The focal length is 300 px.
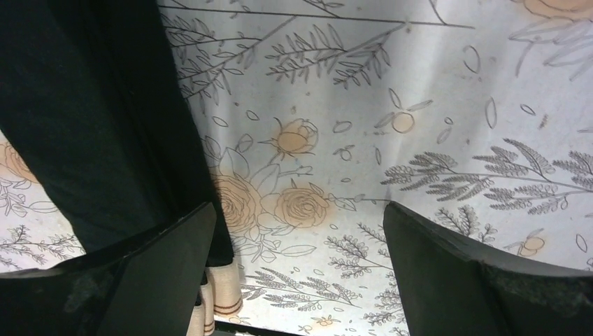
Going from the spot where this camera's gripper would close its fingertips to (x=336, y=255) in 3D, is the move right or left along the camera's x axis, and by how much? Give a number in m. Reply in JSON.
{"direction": "right", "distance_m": 0.022}

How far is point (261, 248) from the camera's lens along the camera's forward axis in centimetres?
17.4

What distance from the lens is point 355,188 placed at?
0.483ft

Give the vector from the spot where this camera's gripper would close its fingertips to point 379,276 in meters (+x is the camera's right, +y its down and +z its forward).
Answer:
(0.048, 0.043, 0.027)

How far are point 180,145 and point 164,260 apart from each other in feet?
0.185

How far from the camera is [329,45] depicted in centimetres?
11.5

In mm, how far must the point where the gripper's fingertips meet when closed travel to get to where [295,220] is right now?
14

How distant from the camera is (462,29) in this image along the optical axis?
10.8cm

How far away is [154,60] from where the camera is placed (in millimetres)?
119

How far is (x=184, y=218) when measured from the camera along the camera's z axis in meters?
0.119

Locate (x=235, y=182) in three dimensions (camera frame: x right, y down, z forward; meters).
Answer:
(-0.032, 0.005, 0.152)

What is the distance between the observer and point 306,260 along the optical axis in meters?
0.175

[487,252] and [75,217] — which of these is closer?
[487,252]

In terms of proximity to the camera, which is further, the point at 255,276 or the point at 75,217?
the point at 255,276

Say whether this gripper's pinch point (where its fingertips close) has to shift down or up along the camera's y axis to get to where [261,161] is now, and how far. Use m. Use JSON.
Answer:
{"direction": "up", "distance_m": 0.023}

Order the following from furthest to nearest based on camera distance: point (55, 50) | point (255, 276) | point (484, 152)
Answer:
point (255, 276) → point (484, 152) → point (55, 50)

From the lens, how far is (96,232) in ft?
0.510

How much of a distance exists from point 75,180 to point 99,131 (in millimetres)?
34

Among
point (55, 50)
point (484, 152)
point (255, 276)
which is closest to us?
point (55, 50)

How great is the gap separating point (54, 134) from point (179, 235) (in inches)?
3.00

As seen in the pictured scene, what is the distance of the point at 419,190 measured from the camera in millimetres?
144

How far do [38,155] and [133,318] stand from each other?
10.3 cm

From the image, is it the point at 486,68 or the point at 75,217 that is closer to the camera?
the point at 486,68

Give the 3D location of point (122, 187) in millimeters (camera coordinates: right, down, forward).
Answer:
(-80, 7, 137)

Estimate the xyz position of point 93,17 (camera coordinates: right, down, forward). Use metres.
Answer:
(-0.073, -0.055, 0.107)

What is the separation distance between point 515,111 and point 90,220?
201mm
